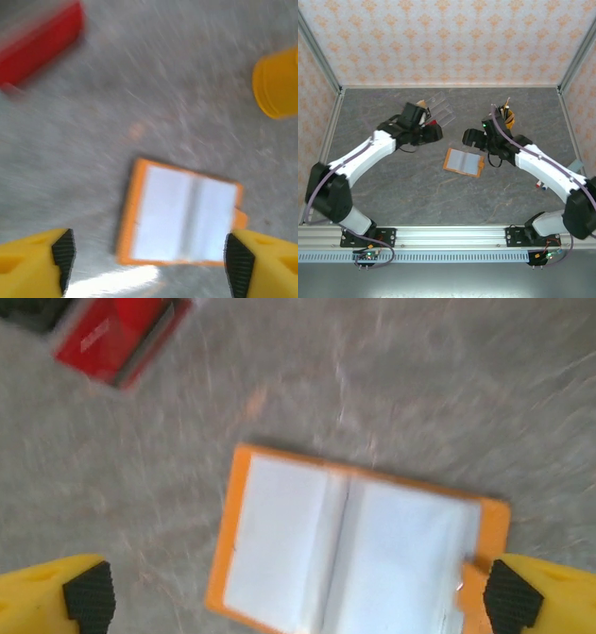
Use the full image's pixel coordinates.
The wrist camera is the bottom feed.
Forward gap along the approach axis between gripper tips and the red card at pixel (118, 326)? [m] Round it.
0.22 m
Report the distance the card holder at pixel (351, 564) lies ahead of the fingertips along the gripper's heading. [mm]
98 mm
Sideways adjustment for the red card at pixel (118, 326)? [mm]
left by 126 mm
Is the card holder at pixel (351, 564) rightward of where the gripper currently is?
yes
